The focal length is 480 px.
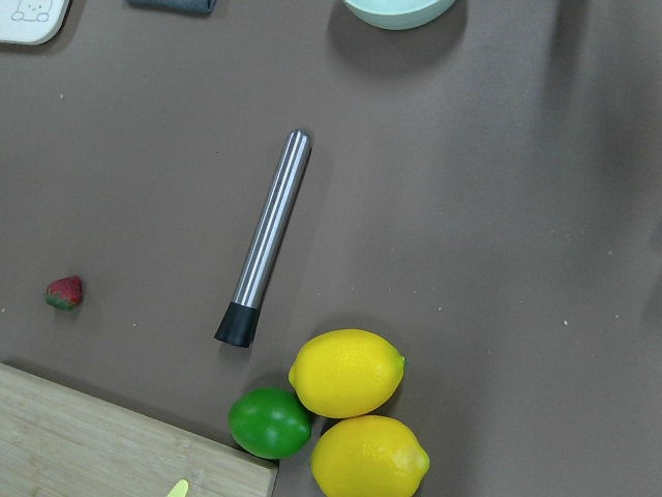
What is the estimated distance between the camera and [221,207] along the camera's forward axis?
47.5 centimetres

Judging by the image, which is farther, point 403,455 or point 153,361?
point 153,361

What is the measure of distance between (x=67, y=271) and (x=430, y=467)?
0.407 meters

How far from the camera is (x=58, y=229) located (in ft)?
1.701

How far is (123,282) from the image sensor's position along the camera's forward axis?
486 millimetres

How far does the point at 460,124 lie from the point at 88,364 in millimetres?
428

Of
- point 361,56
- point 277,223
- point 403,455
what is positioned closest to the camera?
point 403,455

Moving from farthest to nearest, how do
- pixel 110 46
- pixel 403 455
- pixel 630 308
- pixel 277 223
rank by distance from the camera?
pixel 110 46, pixel 277 223, pixel 630 308, pixel 403 455

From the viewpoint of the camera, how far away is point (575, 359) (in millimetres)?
373

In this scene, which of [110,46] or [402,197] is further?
[110,46]

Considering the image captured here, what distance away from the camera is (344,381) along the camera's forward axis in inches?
14.07

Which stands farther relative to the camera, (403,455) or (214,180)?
(214,180)

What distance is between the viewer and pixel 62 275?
50.5 centimetres

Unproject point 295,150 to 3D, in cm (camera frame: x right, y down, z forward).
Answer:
(-3.4, -9.0, 44.7)

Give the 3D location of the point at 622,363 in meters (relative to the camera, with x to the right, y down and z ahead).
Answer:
(0.222, 0.089, 0.364)

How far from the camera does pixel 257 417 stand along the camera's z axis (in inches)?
14.89

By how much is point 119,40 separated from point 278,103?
223mm

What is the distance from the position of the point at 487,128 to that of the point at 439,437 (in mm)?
267

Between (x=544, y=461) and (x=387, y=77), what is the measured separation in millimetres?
357

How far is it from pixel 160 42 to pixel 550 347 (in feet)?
1.648

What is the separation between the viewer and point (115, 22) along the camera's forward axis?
558 millimetres

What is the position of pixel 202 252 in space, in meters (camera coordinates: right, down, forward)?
(-0.128, 0.005, 0.470)

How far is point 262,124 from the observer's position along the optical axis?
0.482m
